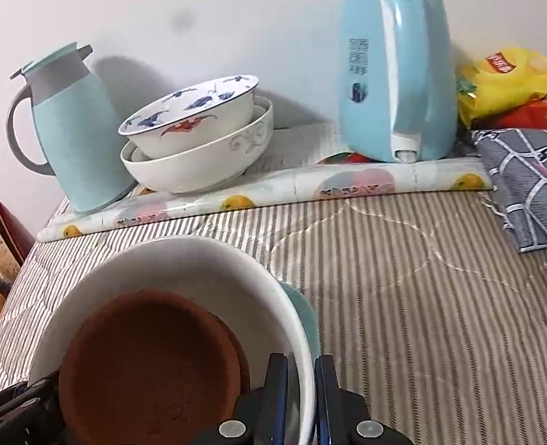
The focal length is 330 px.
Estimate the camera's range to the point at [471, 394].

Estimated at 7.0 in.

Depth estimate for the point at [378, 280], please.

Depth: 10.5 in.

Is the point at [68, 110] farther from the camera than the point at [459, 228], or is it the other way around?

I think the point at [68, 110].

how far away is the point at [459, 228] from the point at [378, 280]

4.1 in or so.

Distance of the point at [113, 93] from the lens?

18.6 in or so.

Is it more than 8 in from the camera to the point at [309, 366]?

No.

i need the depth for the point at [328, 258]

Approximately 11.6 in.

